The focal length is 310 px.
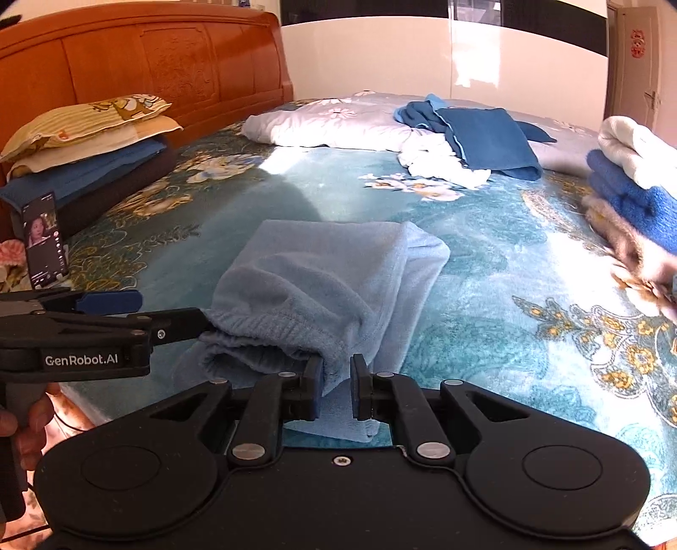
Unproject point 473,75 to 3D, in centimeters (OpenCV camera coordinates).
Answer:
(76.8, -122.9, 146.1)

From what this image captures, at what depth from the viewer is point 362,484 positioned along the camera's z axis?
4.8cm

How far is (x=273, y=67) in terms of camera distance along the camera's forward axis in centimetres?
137.2

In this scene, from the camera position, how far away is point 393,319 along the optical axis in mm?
257

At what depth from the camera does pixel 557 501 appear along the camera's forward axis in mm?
36

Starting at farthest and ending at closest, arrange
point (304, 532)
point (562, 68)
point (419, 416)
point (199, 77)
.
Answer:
point (562, 68) → point (199, 77) → point (419, 416) → point (304, 532)

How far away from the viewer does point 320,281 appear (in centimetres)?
21.0

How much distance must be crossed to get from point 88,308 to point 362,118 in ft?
2.718

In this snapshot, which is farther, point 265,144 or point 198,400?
point 265,144

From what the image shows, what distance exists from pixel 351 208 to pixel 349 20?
1.782 m

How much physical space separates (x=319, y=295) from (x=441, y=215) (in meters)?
0.293

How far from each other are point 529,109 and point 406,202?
67.17 inches

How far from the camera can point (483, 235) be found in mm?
377

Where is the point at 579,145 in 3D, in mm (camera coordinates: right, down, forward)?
(699, -408, 675)

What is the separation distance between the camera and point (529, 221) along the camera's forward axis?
402 mm

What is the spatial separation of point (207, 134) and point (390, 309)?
45.02 inches

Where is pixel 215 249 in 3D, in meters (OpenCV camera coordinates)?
(-0.163, -0.042, 0.377)

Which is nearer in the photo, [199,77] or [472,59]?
[199,77]

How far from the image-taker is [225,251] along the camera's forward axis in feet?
1.216

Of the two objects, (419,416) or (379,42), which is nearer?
(419,416)

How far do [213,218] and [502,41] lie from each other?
1905 mm

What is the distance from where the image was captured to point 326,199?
0.491 metres

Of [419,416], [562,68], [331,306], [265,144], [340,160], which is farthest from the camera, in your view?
[562,68]
